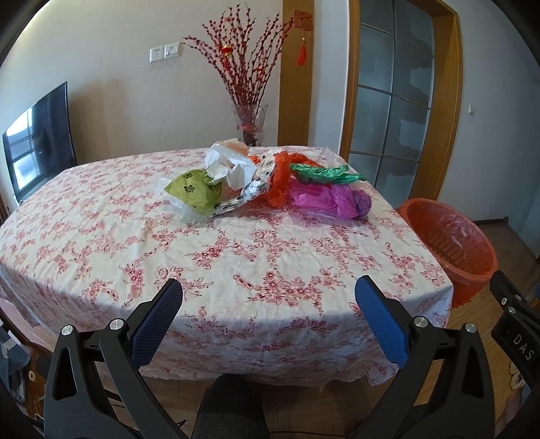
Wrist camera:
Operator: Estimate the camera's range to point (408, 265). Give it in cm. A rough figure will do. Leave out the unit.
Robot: 24
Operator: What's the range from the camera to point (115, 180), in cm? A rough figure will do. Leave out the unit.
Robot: 44
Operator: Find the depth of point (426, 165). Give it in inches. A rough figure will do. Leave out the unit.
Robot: 54
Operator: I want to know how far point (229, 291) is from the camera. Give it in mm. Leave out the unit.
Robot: 204
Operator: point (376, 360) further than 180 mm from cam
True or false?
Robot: True.
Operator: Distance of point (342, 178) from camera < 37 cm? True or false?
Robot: True.
